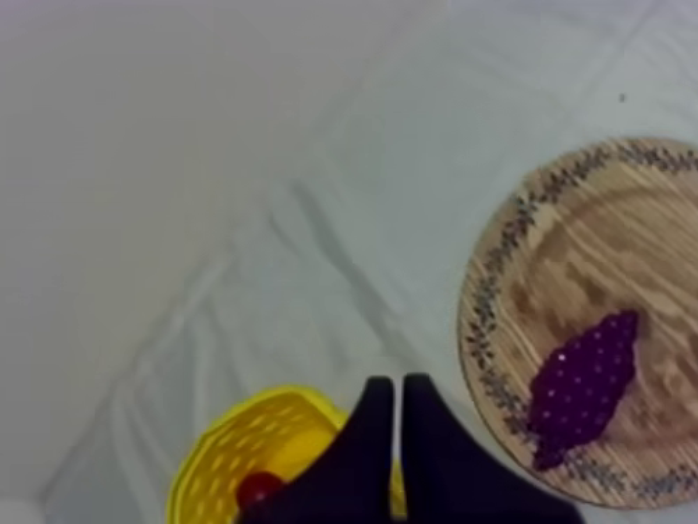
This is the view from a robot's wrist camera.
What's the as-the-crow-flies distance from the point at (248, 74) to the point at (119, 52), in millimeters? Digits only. 141
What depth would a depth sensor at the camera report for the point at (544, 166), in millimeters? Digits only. 480
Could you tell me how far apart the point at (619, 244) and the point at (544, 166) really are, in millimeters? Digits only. 105
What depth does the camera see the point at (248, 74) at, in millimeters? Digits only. 531
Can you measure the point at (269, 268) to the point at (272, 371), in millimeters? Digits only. 114
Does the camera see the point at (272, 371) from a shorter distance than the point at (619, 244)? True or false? False.
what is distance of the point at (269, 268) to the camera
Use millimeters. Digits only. 591
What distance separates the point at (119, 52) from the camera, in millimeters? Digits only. 442
